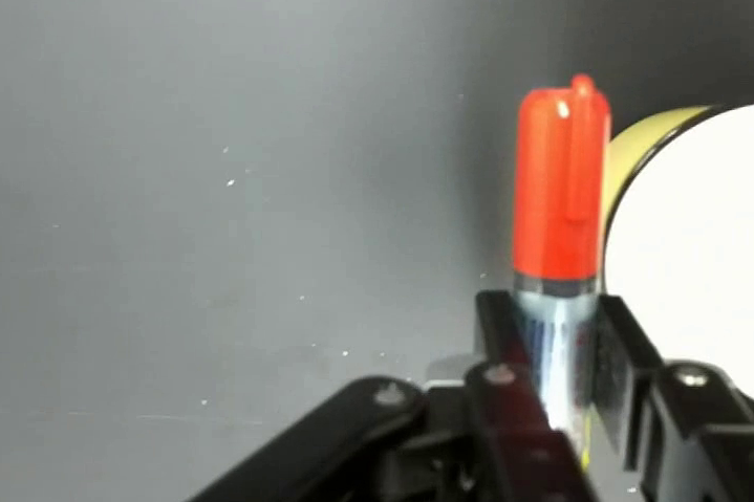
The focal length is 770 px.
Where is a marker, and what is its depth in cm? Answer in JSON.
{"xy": [564, 113], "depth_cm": 15.3}
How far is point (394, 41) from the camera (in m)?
0.30
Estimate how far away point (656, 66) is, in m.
0.30
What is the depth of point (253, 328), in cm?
32.5
